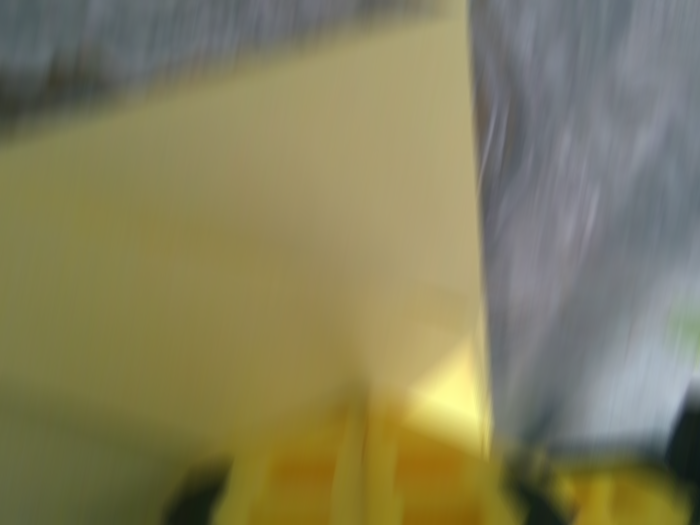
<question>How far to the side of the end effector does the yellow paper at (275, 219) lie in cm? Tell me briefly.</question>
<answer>Probably 1.3 centimeters to the left.</answer>
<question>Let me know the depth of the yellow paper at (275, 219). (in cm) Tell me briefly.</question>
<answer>About 6.4 centimeters from the camera.</answer>
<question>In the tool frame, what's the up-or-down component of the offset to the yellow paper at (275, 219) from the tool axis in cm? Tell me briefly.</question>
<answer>Approximately 5.0 centimeters up.</answer>
